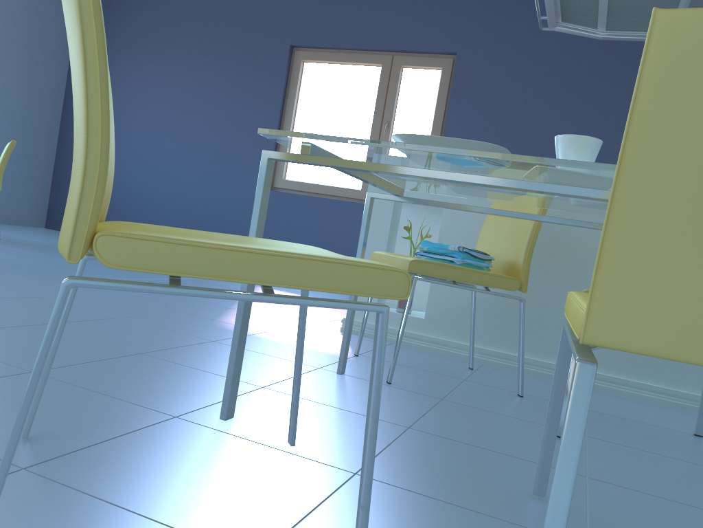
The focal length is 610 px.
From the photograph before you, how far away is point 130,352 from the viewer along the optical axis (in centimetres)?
167

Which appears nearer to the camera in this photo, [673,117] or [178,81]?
[673,117]

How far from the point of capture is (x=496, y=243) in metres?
2.13

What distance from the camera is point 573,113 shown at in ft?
14.6

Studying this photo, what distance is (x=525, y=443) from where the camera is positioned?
56.4 inches

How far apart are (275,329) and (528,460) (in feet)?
4.36

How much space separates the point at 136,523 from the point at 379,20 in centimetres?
483

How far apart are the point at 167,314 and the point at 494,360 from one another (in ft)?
4.28

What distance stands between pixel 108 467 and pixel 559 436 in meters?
1.08

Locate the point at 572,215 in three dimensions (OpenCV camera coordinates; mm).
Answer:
(854, -187, 2349)

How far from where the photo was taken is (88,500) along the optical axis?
0.82 meters

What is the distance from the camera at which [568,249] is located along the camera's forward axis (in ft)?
7.72

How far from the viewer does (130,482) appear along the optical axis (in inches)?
35.2

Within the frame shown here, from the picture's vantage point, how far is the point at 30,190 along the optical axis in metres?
6.00

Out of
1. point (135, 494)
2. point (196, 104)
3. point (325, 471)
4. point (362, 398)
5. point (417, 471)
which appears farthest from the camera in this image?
point (196, 104)

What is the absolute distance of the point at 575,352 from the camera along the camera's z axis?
29.4 inches

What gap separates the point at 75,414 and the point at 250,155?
4.44 m

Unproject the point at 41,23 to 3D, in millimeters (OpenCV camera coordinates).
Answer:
(-2953, -2286, 5800)

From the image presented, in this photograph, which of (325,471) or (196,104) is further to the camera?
(196,104)

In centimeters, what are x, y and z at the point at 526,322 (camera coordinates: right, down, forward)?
(69, 23, 240)

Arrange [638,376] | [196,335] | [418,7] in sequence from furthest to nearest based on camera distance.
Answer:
[418,7], [638,376], [196,335]

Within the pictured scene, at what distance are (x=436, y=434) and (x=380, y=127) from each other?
393 centimetres
